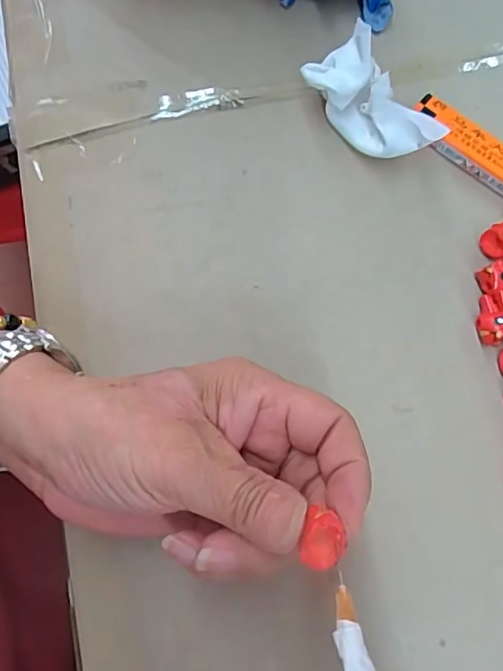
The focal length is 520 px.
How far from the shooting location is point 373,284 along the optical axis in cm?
27.2

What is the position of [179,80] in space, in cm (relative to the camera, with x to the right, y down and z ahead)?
(-4.2, -15.0, 30.7)

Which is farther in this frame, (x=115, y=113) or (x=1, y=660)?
(x=115, y=113)

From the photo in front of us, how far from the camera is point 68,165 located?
0.301m

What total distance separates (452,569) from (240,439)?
0.405 ft

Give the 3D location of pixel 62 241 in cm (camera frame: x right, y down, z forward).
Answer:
(-10.2, -5.2, 29.1)

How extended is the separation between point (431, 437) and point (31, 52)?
0.327 metres

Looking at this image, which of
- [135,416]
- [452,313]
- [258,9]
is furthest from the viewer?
[258,9]

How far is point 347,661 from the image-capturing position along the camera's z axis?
15.0 centimetres

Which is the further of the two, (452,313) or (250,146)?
(250,146)

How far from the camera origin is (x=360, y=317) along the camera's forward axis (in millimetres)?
268

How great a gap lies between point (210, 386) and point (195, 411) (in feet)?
0.035

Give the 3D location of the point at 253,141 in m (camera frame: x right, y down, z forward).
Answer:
(0.002, -0.112, 0.300)

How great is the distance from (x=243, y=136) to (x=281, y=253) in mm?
78

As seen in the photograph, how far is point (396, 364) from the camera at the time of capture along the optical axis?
0.262 m

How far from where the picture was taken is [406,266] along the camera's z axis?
275 millimetres

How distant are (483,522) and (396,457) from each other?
0.049 metres

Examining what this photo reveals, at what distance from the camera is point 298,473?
204mm

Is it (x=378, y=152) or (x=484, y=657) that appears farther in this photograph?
(x=378, y=152)

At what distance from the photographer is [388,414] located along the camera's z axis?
0.256m

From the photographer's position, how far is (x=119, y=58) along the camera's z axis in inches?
12.37

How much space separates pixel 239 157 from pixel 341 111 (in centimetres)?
6.4

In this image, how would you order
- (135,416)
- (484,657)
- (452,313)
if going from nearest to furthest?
1. (135,416)
2. (484,657)
3. (452,313)
